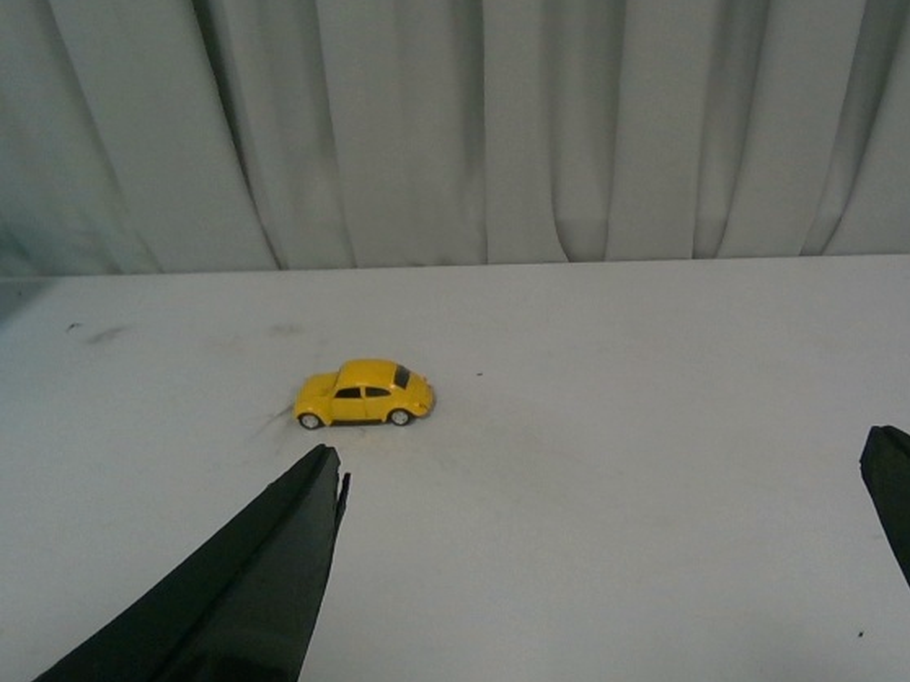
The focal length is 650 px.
The approach-axis offset between the TCP and the toy near (371,389) is 28.8 cm.
The left/right displacement of the toy near (371,389) relative to the tool tip is 11.5 cm to the left.
